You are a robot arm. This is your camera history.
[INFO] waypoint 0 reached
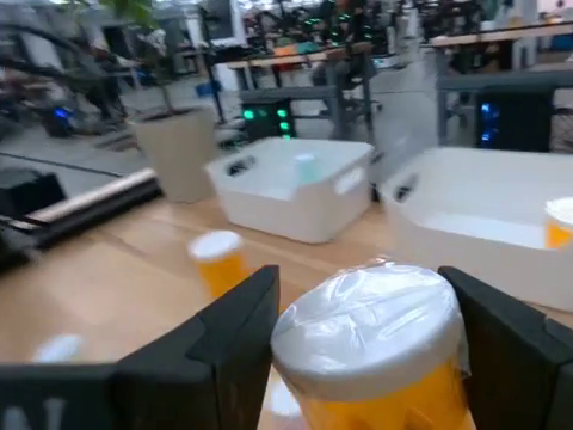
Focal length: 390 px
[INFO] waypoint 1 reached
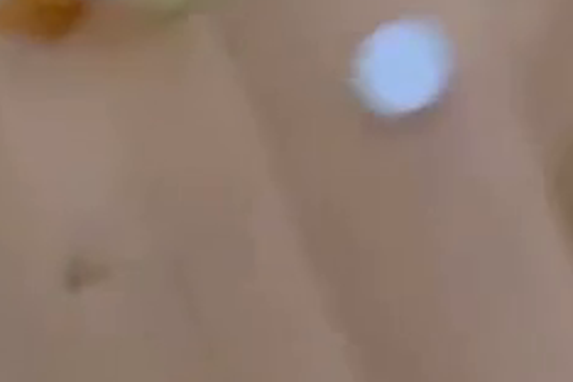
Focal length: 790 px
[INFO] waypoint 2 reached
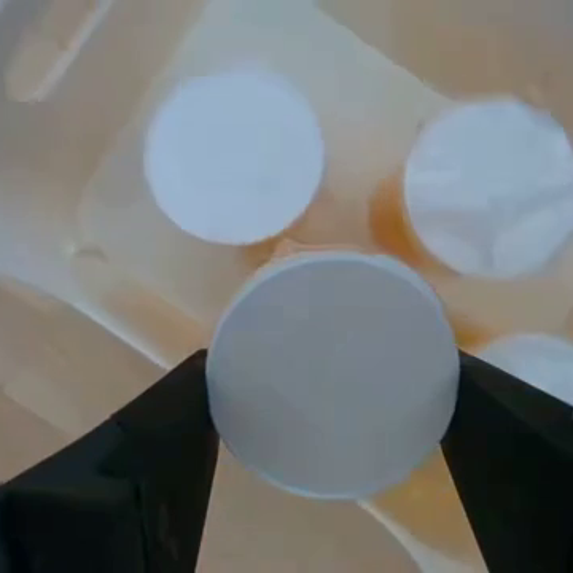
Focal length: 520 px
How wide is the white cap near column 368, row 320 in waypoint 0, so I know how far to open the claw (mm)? roughly 42 mm
